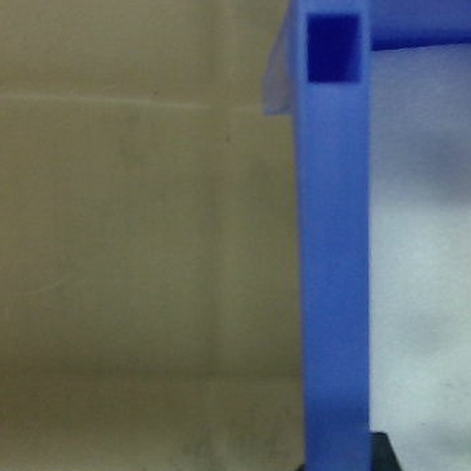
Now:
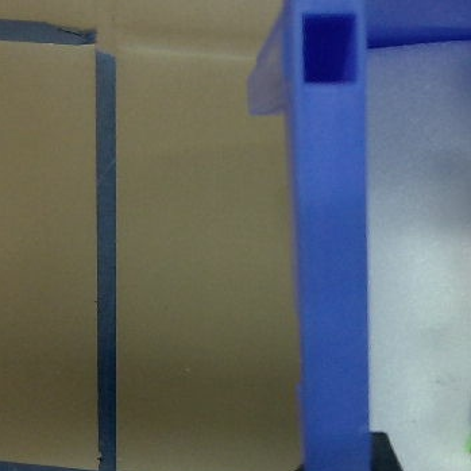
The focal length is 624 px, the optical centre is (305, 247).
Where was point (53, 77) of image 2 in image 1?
out of view
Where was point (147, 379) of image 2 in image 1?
out of view
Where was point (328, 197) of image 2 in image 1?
moved
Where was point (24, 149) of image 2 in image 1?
out of view
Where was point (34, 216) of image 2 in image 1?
out of view
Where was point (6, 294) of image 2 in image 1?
out of view
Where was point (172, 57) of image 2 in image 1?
out of view
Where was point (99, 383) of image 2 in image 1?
out of view
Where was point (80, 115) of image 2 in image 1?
out of view
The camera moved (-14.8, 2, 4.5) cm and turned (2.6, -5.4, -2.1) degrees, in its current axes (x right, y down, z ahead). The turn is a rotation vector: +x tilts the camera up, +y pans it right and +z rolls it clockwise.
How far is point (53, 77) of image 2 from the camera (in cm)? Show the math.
Same point in image 1: out of view, so can't triangulate
Depth by eye ≈ 31.4 cm
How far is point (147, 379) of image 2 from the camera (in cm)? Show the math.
Same point in image 1: out of view, so can't triangulate
Depth by eye ≈ 34.2 cm
